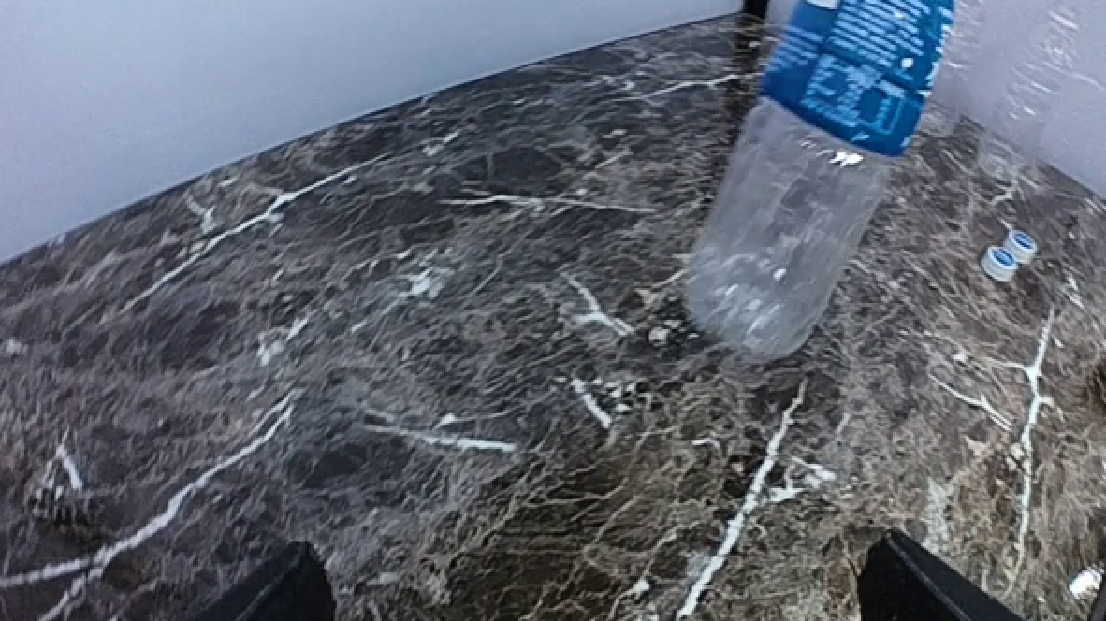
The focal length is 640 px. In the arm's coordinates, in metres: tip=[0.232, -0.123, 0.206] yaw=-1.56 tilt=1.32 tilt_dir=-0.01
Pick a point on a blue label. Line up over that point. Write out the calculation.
Blue label: pixel (854, 66)
Spot straight below the gripper: below the picture
Offset right in the picture ≈ 0.090 m
Offset up in the picture ≈ 0.161 m
Picture right, in the arm's axes = (cos(yaw), sin(yaw)) = (cos(-1.56), sin(-1.56)) = (0.011, -1.000)
Picture up, in the arm's axes = (-sin(yaw), cos(yaw)) = (1.000, 0.011)
Move = offset right · picture right + offset up · picture up = 0.090 · (0.011, -1.000) + 0.161 · (1.000, 0.011) = (0.162, -0.088) m
New position = tip + move = (0.232, -0.123) + (0.162, -0.088) = (0.394, -0.211) m
Distance to move = √(0.162² + (-0.088)²) = 0.184 m
Lined up before moving (within 0.02 m)? 0.184 ≥ 0.02, so no
